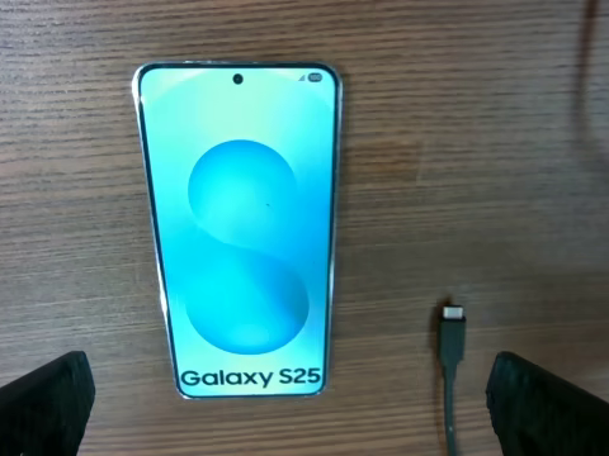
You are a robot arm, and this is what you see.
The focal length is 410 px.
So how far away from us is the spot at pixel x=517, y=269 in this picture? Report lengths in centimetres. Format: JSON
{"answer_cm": 18.8}
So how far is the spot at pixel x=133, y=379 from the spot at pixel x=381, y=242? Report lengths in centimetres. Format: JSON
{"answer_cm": 13.1}
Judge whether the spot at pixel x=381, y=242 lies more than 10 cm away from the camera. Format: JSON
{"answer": true}
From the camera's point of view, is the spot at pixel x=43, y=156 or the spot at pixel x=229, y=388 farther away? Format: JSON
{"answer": "spot at pixel x=229, y=388"}
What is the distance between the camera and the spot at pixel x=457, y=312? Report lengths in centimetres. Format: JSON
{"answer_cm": 18.9}
